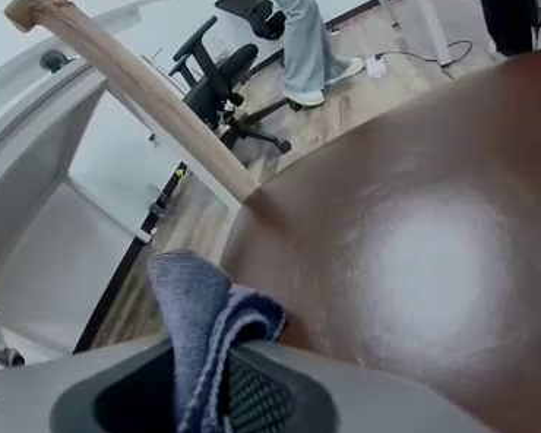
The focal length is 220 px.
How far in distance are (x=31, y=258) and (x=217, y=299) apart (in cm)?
136.3

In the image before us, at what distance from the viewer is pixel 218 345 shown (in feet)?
0.270

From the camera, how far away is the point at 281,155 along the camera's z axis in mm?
1032

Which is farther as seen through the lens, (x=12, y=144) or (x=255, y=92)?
(x=255, y=92)

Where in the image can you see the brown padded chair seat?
[451,249]

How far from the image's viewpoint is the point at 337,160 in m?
0.161

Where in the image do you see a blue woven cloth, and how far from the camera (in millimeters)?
(190, 312), 82 millimeters

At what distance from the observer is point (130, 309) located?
94.7 cm

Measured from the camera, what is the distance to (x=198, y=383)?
0.076 m

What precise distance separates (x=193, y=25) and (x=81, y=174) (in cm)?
229.4

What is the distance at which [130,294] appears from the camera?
1.037 meters

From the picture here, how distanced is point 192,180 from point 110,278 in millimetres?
882

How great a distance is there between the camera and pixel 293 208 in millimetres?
157

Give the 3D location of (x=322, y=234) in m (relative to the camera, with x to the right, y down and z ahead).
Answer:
(0.030, 0.010, 0.130)

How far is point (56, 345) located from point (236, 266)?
4.660 feet

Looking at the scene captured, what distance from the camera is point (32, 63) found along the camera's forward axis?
29.53 inches

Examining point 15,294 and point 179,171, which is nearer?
point 15,294

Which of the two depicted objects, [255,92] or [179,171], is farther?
[255,92]

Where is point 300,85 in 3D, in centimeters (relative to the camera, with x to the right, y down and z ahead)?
(17.9, -66.3, 108.9)
